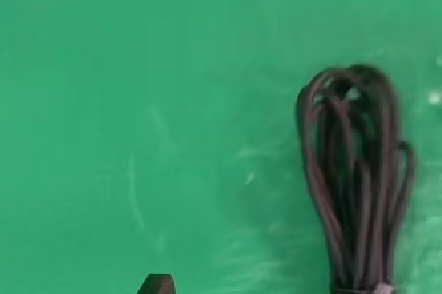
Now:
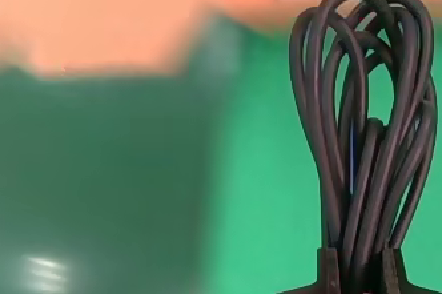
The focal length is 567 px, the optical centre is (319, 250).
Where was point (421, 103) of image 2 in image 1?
moved
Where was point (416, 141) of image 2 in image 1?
moved
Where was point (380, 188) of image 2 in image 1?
moved
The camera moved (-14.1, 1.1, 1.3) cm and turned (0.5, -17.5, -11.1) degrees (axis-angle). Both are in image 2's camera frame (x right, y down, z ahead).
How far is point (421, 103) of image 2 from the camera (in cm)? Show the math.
Same point in image 1: it moved, so can't triangulate
Depth ≈ 15.0 cm
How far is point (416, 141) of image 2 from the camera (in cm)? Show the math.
Same point in image 1: it moved, so can't triangulate
Depth ≈ 15.2 cm
